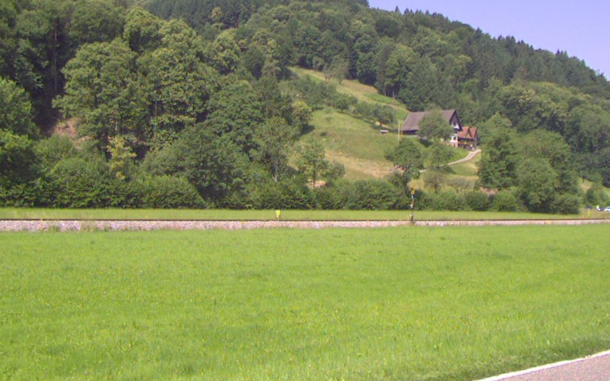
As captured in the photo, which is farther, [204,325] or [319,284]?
[319,284]

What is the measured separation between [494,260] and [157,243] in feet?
59.4

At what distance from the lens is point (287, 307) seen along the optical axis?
62.3 ft

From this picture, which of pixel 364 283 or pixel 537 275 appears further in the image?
pixel 537 275

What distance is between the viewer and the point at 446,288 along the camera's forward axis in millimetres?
24665

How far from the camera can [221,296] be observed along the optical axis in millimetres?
20430

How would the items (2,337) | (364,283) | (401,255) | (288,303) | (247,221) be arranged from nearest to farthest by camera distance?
(2,337), (288,303), (364,283), (401,255), (247,221)

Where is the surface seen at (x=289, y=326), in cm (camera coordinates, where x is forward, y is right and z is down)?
(1578, -41, 330)

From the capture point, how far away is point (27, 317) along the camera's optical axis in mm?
15269

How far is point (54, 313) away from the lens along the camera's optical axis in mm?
16222

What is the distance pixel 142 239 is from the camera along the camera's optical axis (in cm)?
3632

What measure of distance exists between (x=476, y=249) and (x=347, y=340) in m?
28.6

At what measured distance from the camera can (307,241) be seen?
1609 inches

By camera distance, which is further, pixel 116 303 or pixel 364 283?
pixel 364 283

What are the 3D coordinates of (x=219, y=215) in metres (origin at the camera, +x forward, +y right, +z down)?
(64.58, -8.89, 2.54)

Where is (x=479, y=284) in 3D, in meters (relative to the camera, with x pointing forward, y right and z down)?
(25.76, 6.71, 3.56)

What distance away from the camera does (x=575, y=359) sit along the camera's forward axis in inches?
298

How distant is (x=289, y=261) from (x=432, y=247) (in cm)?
1361

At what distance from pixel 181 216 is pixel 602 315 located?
170ft

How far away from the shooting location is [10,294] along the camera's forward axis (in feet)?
59.5

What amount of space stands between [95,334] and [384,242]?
2916 cm

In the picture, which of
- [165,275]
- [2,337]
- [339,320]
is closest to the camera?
[2,337]

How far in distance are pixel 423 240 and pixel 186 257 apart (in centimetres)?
2077
